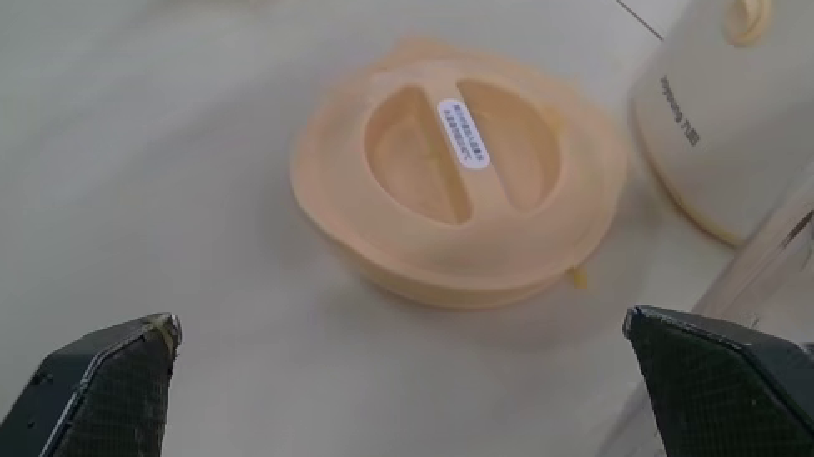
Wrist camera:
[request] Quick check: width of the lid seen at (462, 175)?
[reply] 5.0 inches
